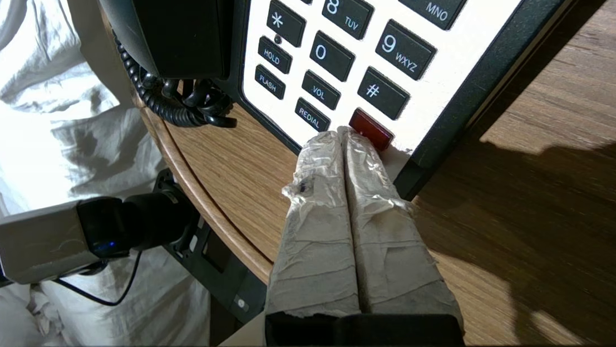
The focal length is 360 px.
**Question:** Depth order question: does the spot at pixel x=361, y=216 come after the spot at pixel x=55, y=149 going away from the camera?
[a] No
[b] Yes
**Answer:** [a]

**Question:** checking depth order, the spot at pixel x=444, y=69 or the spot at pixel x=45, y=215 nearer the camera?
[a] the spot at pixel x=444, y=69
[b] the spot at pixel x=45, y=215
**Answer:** [a]

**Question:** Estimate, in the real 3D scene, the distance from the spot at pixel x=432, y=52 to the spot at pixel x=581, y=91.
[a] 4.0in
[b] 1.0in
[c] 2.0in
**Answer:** [c]

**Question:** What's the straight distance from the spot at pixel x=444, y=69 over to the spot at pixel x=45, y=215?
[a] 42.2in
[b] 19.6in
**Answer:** [b]

